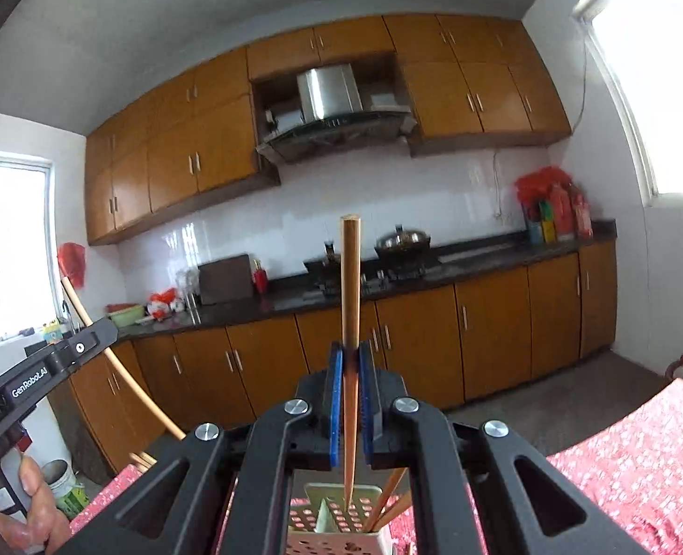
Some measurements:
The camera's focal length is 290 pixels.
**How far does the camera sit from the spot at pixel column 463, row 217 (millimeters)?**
The depth is 1752 mm.

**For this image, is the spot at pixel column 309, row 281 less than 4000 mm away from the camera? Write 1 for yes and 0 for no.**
1

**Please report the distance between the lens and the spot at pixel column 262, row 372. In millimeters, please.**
That's 1377 mm.

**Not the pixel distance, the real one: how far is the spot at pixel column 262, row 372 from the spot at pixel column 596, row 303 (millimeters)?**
About 1915 mm.

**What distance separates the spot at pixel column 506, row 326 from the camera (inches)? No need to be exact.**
Depth: 50 in.

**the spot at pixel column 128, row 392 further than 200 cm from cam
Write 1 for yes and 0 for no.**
0

